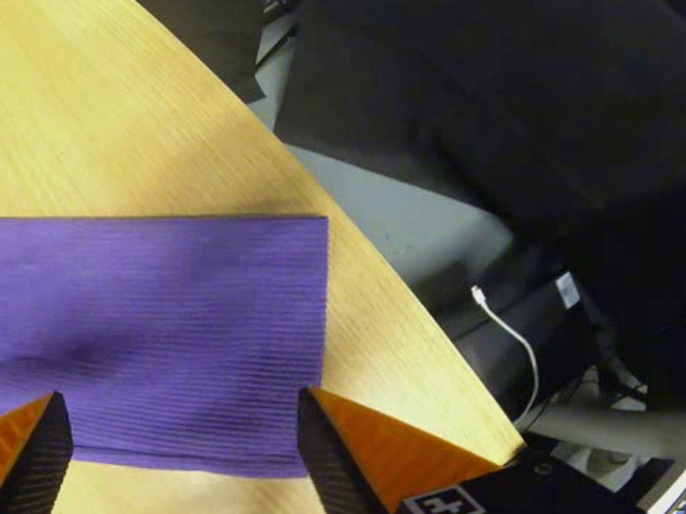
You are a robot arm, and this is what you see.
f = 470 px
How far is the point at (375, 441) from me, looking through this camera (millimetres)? Approx. 117mm
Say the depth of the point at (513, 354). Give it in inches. Approx. 24.1in
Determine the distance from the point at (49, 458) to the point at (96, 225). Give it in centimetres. Approx. 12.9cm
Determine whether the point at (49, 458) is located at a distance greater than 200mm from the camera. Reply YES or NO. NO
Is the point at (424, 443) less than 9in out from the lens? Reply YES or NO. YES
